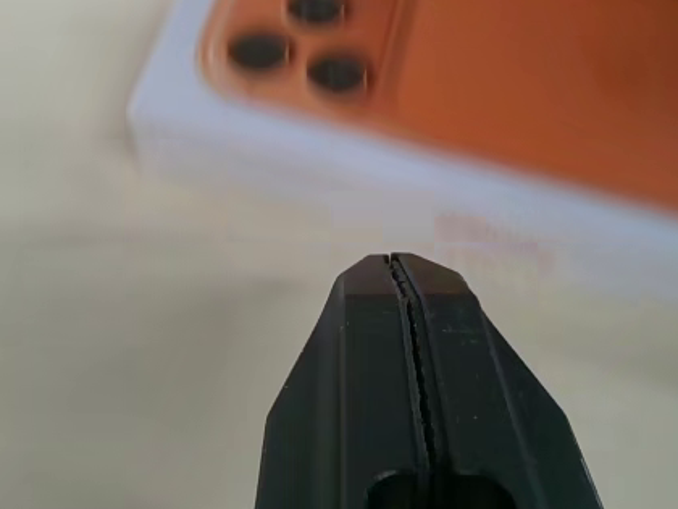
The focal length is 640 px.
Q1. Give me the range from the camera to point (414,357).
A) 10 centimeters B) 7 centimeters
A1. B

Q2. Along the viewing direction, how far away is point (150,159)?
A) 32 centimeters B) 12 centimeters C) 20 centimeters
A2. B

Q3. Check whether the distance from the camera to point (522,380) is below 3 centimeters.
A) Yes B) No
A3. B

Q4. Of point (536,419) and point (263,0), is the latter farther from the camera?
A) Yes B) No
A4. A

Q5. Compute the norm of the vector from point (150,159) to point (435,188).
A) 4 centimeters B) 6 centimeters
A5. B

Q6. Estimate the distance between the camera and point (435,188).
A) 12 centimeters B) 54 centimeters C) 25 centimeters D) 116 centimeters
A6. A

